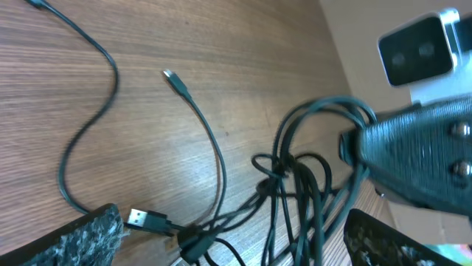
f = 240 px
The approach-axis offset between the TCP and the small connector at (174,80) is 19.0 centimeters.
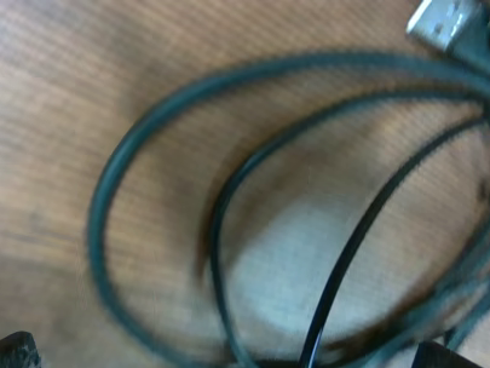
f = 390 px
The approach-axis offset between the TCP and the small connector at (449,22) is 5.0 centimeters.
